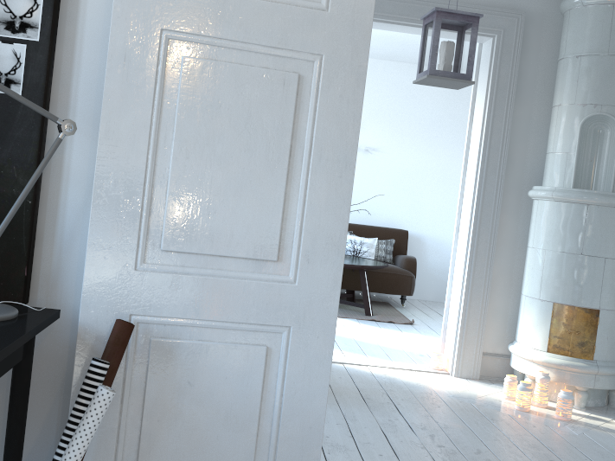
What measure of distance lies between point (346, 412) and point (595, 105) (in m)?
2.43

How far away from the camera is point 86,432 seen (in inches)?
66.2

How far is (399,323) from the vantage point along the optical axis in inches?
288

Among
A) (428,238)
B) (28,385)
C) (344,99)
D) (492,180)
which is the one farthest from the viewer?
(428,238)

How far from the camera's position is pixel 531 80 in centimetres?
524

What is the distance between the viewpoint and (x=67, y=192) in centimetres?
205

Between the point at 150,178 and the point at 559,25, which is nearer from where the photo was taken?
the point at 150,178

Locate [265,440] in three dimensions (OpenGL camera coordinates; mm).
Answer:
(-111, -559, -2045)

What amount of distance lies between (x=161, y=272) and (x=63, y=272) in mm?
313

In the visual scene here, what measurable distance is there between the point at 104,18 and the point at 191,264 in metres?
0.70

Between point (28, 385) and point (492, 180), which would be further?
point (492, 180)

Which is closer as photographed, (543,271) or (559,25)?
(543,271)

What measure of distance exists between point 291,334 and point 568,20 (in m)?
3.75

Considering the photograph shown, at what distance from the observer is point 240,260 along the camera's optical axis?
1.99 metres

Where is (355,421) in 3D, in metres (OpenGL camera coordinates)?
(0.25, -0.97, -3.92)

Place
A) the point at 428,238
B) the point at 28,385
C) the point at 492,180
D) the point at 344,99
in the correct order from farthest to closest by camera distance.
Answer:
the point at 428,238 → the point at 492,180 → the point at 344,99 → the point at 28,385

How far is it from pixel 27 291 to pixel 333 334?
823 millimetres

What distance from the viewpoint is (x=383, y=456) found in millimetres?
3450

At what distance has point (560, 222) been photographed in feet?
15.7

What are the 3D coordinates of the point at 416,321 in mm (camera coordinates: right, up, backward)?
(1072, -893, -7584)

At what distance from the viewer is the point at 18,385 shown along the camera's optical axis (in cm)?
185

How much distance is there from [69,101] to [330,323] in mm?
917

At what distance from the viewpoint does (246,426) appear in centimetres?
202
